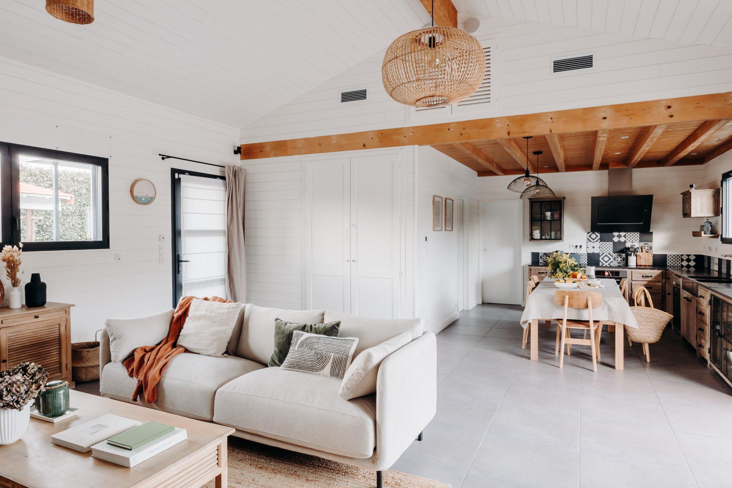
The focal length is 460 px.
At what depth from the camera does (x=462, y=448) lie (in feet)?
10.0

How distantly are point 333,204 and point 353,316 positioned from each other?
2.92 m

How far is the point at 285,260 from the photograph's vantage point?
6.55m

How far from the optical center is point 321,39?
5229mm

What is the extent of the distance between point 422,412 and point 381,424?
59 centimetres

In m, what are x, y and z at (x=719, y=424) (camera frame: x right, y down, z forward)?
(2.61, 1.33, 3.41)

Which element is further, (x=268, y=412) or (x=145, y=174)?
(x=145, y=174)

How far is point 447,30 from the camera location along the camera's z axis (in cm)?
269

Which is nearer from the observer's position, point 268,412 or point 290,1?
point 268,412

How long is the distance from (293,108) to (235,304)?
11.5ft

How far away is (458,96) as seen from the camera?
2844mm

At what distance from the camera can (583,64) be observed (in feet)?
15.8

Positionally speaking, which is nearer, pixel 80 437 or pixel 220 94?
pixel 80 437

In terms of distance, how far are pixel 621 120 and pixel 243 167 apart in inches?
192

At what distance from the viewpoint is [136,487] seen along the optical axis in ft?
5.90

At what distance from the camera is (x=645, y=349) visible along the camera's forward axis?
507cm

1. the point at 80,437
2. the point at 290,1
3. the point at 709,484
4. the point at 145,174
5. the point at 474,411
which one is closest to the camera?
the point at 80,437

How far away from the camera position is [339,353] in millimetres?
3083

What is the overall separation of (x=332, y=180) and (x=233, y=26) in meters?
2.27

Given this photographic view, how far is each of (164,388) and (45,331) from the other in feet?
5.17

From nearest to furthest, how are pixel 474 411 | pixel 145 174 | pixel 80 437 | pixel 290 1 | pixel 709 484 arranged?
pixel 80 437 < pixel 709 484 < pixel 474 411 < pixel 290 1 < pixel 145 174

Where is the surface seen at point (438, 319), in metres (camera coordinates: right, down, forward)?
(1.05, 1.09, 6.65)

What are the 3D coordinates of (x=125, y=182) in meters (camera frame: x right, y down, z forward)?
(-2.65, -0.68, 5.06)
